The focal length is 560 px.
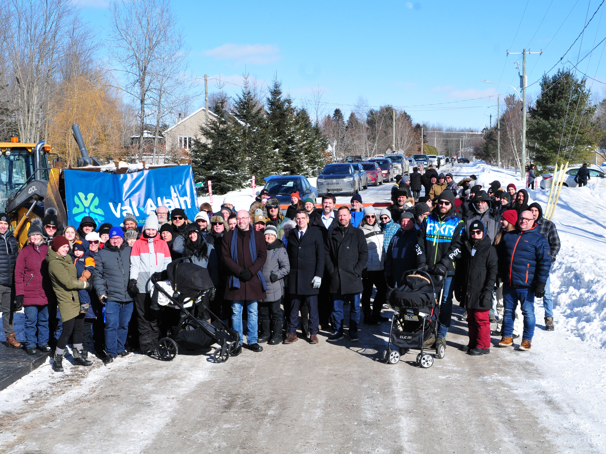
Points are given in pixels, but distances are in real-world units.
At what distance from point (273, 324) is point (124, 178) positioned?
542 cm

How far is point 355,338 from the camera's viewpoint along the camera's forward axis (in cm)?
847

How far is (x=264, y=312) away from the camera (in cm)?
844

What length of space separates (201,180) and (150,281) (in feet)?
79.5

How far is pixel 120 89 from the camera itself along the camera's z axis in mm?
36207

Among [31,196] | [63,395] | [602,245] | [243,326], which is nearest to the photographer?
[63,395]

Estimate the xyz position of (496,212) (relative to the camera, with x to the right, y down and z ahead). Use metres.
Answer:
(3.38, -0.25, 9.88)

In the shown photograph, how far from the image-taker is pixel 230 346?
766cm

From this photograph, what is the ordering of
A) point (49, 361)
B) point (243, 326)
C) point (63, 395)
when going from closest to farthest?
1. point (63, 395)
2. point (49, 361)
3. point (243, 326)

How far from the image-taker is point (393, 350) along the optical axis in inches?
292

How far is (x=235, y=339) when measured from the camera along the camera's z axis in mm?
7723

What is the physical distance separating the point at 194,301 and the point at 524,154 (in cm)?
3439

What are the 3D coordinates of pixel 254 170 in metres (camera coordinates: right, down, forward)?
(-3.17, -3.69, 36.54)

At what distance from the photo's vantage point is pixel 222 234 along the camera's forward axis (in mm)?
8652

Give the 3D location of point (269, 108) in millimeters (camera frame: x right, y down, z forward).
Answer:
(-2462, -8766, 41620)

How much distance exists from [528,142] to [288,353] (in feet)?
155

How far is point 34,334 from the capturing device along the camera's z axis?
7687 millimetres

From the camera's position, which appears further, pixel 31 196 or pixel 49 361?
pixel 31 196

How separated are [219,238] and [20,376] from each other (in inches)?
128

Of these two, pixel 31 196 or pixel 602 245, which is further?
pixel 602 245

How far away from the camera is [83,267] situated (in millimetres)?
7528

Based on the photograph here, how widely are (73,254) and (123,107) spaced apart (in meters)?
38.6

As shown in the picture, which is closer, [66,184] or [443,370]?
[443,370]
